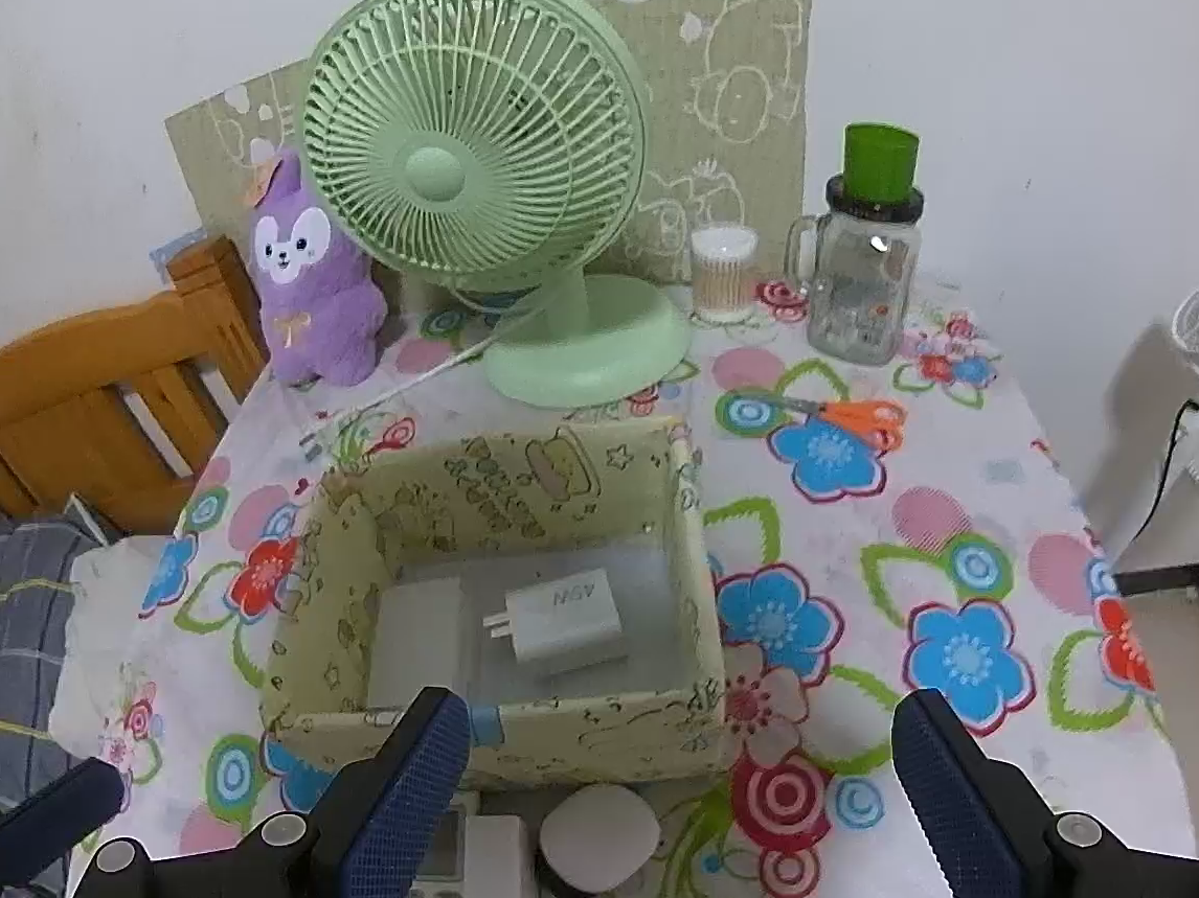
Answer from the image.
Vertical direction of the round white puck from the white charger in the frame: down
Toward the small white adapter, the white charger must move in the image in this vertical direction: down.
